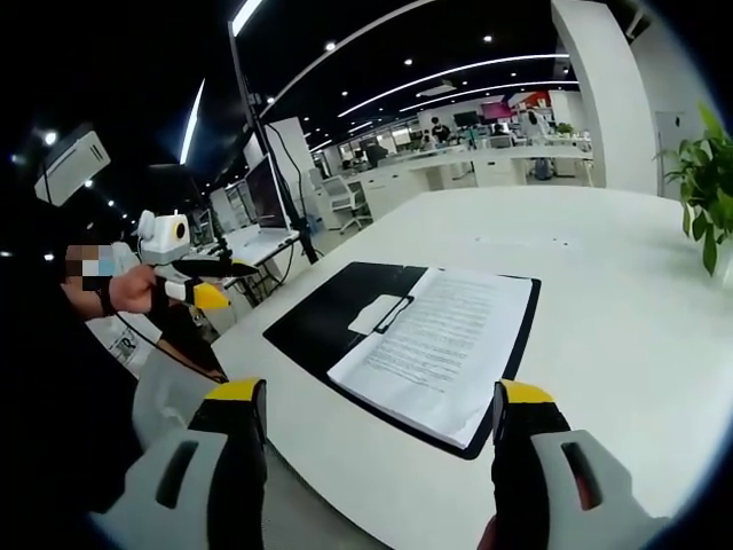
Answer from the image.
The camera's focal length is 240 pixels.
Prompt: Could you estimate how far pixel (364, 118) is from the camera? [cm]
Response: ~485.4 cm

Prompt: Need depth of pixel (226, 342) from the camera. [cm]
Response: ~51.8 cm

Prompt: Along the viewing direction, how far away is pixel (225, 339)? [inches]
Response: ~21.0 in

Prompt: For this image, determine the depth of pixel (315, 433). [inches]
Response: ~10.0 in

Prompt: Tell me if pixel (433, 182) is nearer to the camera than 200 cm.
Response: No

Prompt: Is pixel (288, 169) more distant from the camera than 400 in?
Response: No

